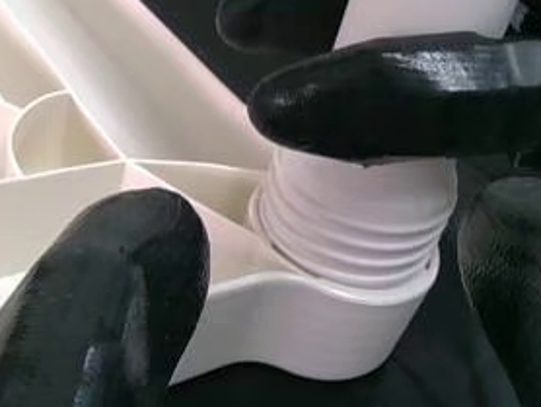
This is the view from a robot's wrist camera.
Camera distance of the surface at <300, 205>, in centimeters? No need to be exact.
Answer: 14
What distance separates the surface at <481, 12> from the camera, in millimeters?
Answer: 122
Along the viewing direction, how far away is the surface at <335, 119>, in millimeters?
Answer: 115
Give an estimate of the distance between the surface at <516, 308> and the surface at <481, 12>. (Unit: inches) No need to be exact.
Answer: 2
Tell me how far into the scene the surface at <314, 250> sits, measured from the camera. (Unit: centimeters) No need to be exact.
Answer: 14
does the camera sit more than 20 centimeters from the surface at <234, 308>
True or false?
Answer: false
